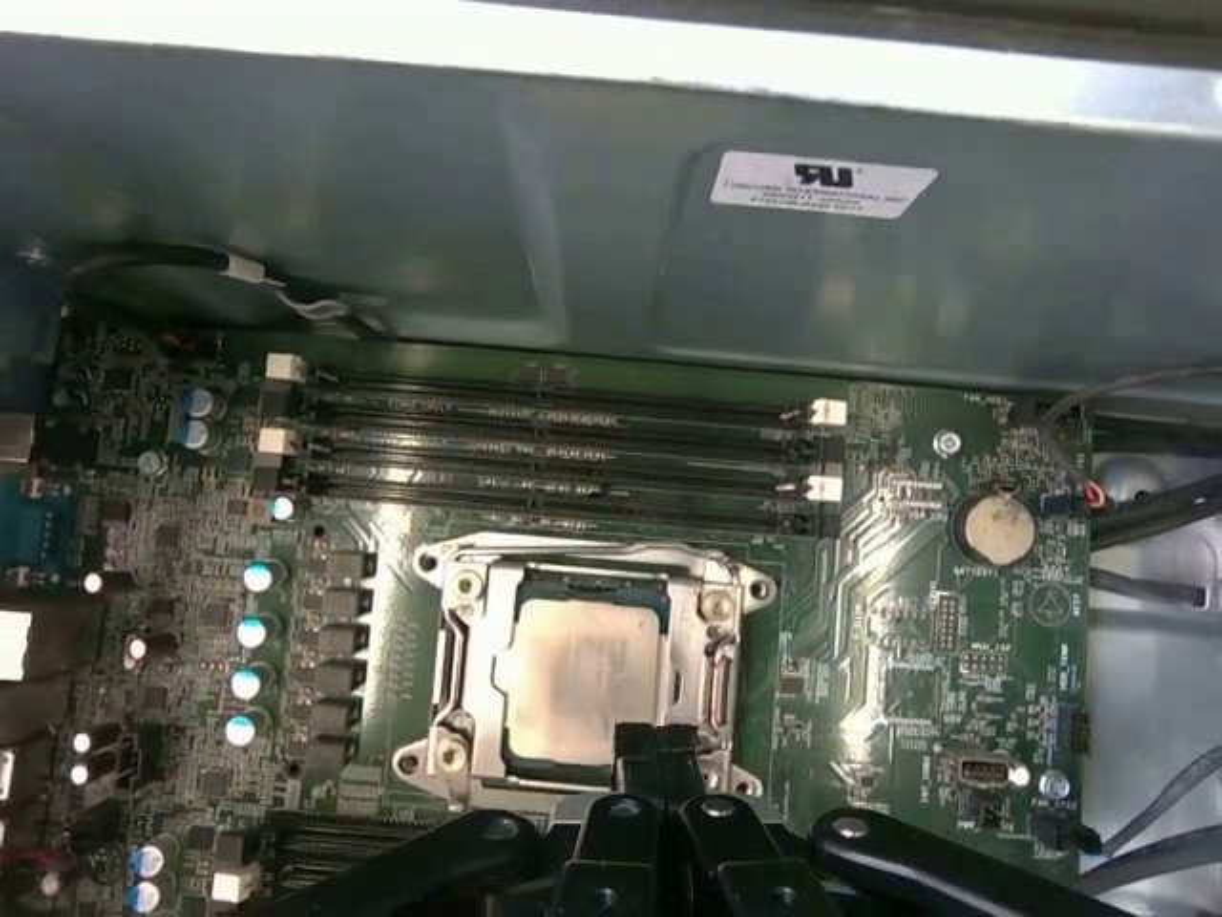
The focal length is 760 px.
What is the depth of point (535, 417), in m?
0.217
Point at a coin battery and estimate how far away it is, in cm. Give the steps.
Pixel: (991, 530)
Opposite edges: (955, 509), (1034, 543)
Span in the image = sqrt((1034 - 955)^2 + (543 - 509)^2) = 86 px
Actual span ≈ 2.3 cm
Distance from the camera = focal length * actual span / span in the image = 760 * 2.3 / 86 = 20.3 cm
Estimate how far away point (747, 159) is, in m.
0.106
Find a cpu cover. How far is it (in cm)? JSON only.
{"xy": [720, 639], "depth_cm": 21.0}
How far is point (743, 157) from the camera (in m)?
0.105
